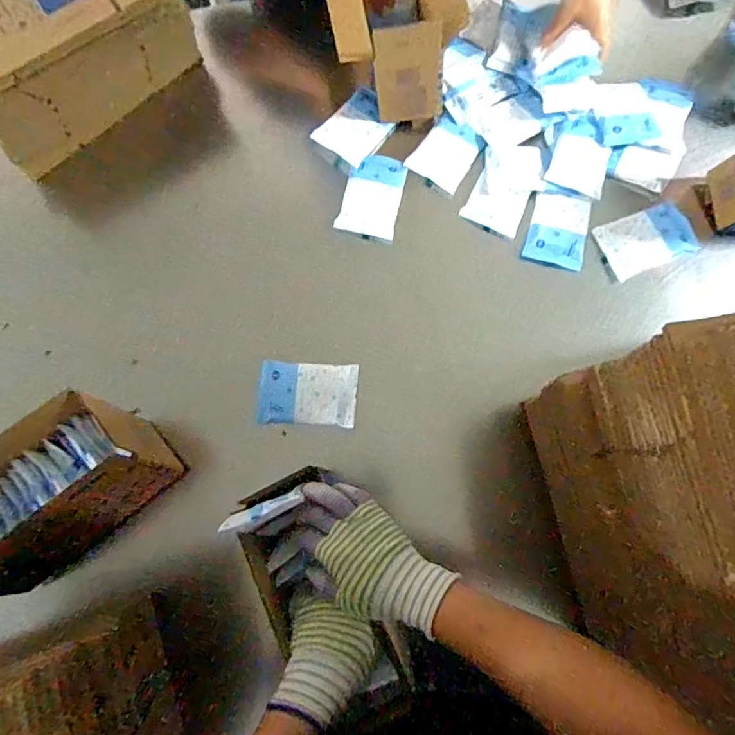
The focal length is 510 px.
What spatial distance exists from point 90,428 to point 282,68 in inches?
31.17

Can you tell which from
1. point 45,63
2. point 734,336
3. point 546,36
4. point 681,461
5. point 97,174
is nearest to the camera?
point 734,336

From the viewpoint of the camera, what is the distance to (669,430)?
0.415 metres

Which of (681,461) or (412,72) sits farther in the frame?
(412,72)

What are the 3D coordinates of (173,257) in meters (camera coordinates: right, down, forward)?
(-0.443, -0.252, 1.158)

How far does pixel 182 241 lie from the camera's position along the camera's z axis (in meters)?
1.146

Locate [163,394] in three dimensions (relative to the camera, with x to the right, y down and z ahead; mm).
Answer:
(-480, 63, 1189)

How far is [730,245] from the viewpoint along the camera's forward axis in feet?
2.550

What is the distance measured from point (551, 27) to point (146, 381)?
1.060 m

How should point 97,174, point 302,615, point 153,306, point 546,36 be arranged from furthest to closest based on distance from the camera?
point 153,306
point 97,174
point 546,36
point 302,615

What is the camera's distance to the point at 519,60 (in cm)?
82.3

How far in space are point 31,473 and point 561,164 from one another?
841 mm

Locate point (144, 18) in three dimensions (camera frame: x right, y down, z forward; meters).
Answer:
(-0.319, -0.498, 0.722)

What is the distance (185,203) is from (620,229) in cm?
82.3

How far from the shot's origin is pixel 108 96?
31.77 inches

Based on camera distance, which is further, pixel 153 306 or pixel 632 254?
pixel 153 306

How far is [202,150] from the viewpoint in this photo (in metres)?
1.004

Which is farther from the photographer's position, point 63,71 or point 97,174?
point 97,174

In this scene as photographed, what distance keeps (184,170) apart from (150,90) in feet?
0.622

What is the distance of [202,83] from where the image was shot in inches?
35.65

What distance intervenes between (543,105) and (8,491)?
2.977 ft

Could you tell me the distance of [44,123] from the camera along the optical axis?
2.525 feet

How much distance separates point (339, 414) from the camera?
2.309ft
